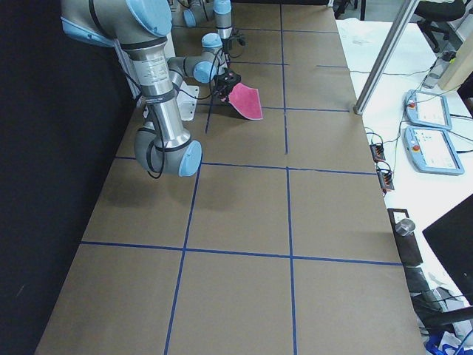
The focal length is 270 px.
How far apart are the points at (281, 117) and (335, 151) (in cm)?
32.6
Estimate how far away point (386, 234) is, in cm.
105.6
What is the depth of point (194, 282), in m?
0.956
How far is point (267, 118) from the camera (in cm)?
141.7
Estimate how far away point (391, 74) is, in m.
1.811
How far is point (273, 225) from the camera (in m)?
1.077
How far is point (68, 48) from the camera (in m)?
0.983
